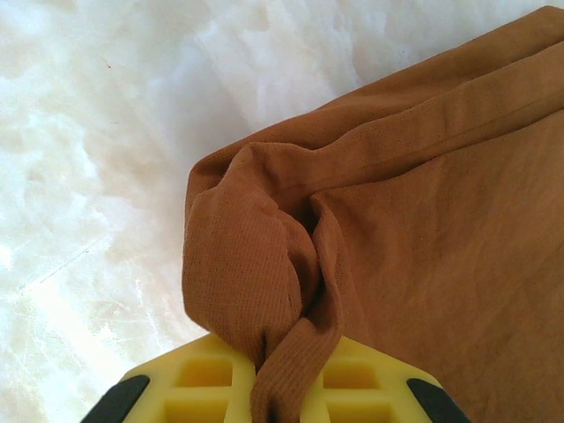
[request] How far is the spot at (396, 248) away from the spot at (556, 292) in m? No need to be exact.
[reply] about 0.10 m
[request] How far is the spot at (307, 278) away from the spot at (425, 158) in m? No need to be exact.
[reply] about 0.11 m
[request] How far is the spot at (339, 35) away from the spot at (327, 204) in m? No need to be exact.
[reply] about 0.08 m
